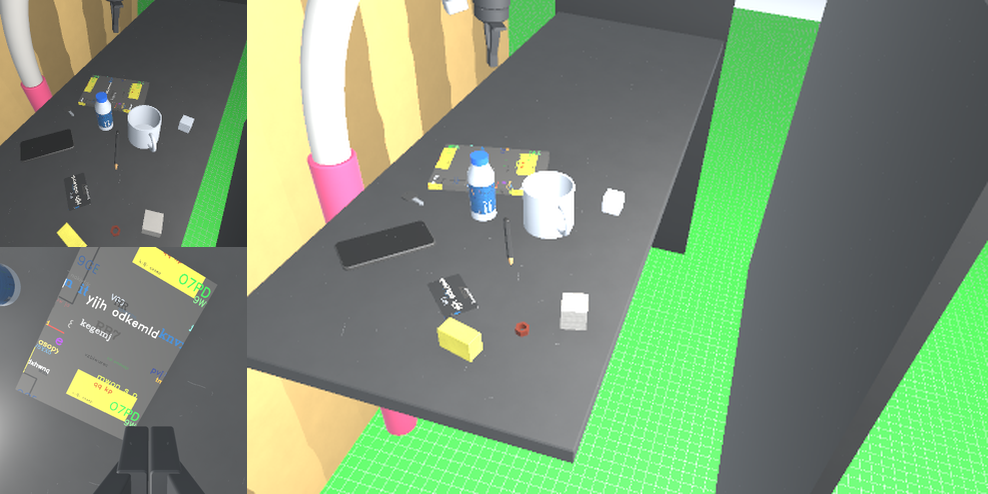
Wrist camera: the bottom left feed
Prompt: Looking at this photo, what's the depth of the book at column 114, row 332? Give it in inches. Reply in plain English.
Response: In camera coordinates, the book at column 114, row 332 has a depth of 11.9 inches.

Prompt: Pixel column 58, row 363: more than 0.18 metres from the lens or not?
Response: Yes.

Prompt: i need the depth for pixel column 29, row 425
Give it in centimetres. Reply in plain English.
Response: Pixel column 29, row 425 lies at roughly 35.0 centimetres from the camera.

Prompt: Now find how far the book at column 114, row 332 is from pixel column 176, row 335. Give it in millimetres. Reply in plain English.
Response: The direct distance between pixel column 176, row 335 and the book at column 114, row 332 works out to 71 millimetres.

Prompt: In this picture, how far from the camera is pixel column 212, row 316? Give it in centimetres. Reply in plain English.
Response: Pixel column 212, row 316 lies at roughly 30.4 centimetres from the camera.

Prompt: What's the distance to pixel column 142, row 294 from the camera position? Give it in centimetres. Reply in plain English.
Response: Pixel column 142, row 294 sits 29.1 centimetres from the camera.

